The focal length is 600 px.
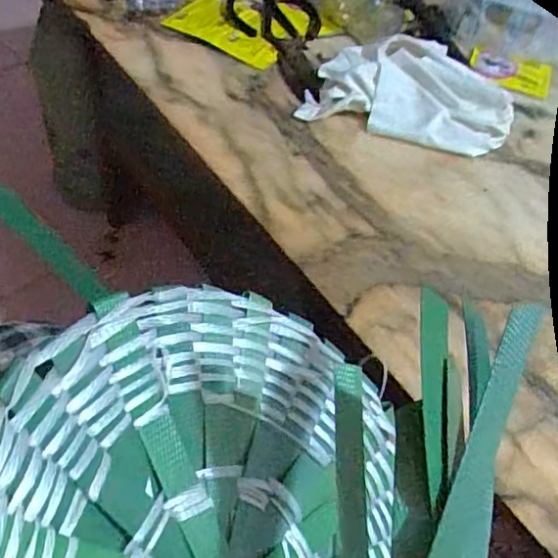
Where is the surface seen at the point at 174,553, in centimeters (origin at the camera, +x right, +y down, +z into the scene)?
(-4.0, 10.6, 23.0)

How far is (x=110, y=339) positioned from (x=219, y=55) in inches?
18.38

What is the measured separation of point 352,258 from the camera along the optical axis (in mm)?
460

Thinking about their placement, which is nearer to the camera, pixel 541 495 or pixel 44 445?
pixel 44 445

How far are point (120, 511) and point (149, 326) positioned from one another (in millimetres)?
70

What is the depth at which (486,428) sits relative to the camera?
19.7 cm

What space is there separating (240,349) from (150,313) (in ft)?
0.162

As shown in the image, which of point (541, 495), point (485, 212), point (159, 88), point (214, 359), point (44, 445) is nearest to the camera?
point (44, 445)

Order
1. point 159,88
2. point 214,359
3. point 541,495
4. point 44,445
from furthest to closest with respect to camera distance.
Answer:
point 159,88 > point 541,495 > point 214,359 > point 44,445

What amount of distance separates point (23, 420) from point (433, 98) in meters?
0.485

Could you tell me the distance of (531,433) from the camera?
380 millimetres

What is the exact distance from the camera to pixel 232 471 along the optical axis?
258 millimetres

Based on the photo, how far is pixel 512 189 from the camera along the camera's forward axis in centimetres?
53.9

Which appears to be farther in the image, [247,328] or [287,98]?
[287,98]

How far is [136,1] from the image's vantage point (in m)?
0.677

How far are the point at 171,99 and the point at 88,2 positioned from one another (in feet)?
0.622

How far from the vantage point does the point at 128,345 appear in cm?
23.6

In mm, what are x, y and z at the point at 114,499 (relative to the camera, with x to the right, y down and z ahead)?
(-60, 80, 218)

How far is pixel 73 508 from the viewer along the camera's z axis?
20.4 centimetres

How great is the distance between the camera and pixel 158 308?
24.5cm

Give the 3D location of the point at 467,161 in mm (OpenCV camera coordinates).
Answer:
(173, -109, 550)

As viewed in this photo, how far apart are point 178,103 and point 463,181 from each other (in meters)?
0.276

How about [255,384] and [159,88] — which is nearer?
[255,384]
